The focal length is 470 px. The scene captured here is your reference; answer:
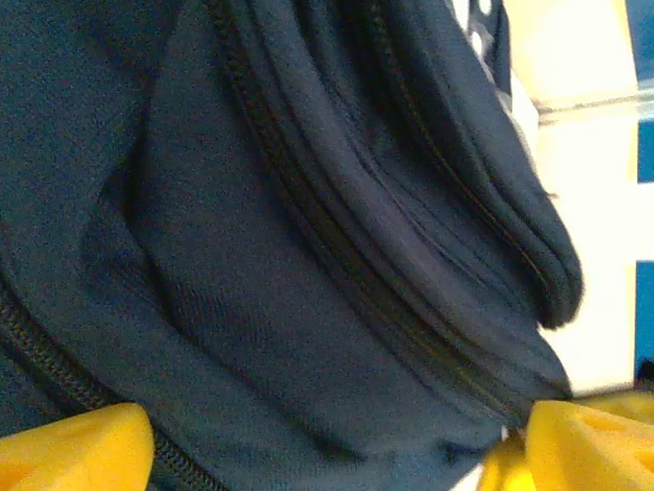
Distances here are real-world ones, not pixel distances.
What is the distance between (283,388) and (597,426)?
0.070 meters

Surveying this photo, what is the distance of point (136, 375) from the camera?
0.107m

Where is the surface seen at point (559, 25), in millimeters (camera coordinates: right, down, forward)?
(281, -265, 564)

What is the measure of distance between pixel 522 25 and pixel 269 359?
1.960 feet

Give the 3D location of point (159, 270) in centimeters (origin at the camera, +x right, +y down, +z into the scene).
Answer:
(-4.0, 0.6, 11.4)

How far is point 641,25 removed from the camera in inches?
21.59

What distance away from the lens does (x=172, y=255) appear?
114mm

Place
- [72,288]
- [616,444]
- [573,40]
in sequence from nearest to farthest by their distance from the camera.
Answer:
1. [616,444]
2. [72,288]
3. [573,40]

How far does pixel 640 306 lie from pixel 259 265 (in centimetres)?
69.9

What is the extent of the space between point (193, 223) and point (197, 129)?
0.88 inches

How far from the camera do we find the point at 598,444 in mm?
71

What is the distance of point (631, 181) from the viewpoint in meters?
0.674

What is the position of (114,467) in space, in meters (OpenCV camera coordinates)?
(-0.037, 0.038, 0.081)

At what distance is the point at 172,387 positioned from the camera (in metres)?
0.109

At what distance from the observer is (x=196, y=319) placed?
4.50 inches

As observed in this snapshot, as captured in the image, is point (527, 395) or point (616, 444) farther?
point (527, 395)

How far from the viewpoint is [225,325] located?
0.115m

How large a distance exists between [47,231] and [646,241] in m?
0.751

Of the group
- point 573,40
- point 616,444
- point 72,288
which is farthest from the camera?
point 573,40

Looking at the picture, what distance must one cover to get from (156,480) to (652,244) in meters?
0.729

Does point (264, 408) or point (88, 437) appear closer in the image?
point (88, 437)

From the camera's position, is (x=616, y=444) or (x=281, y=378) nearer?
(x=616, y=444)

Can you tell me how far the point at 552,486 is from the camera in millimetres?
84
